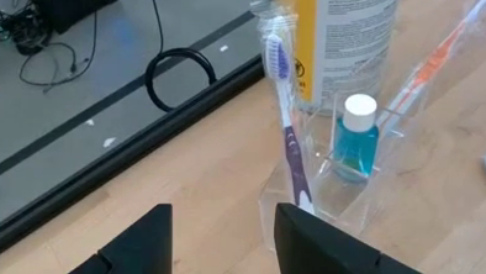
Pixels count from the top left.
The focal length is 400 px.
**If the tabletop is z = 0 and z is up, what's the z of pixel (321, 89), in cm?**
Its height is 3.9 centimetres.

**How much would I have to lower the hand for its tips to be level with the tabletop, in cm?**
The tips are 23.3 centimetres up.

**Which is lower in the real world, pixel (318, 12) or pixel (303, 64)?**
Pixel (303, 64) is lower.

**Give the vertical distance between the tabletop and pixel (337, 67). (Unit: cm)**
It's 6.7 centimetres up.

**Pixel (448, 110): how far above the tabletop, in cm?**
Its height is 0.0 centimetres.

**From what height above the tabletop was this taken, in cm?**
It's 32.9 centimetres up.

